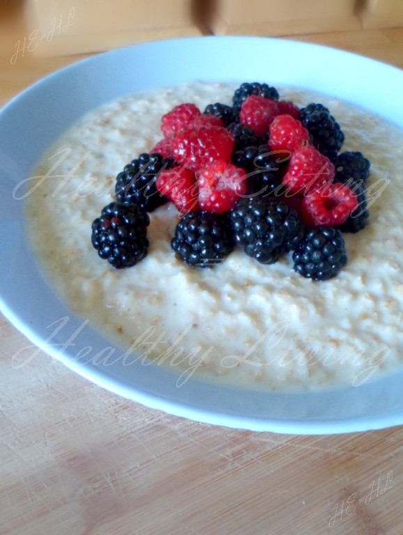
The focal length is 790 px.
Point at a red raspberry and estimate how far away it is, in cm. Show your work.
Position in the image: (202, 146)
Edge pixels: (171, 152), (234, 141)
Apparent size = √((234 - 171)² + (152 - 141)²) = 64 px
Actual size ≈ 2.3 cm
Distance = focal length · actual size / apparent size = 790 · 2.3 / 64 = 28.4 cm
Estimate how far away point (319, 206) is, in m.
0.285
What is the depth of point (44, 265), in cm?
28.1
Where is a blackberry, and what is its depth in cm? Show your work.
Position in the image: (265, 228)
Edge pixels: (231, 210), (296, 244)
Apparent size = √((296 - 231)² + (244 - 210)²) = 73 px
Actual size ≈ 2.5 cm
Distance = focal length · actual size / apparent size = 790 · 2.5 / 73 = 27.1 cm
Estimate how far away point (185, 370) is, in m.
0.253
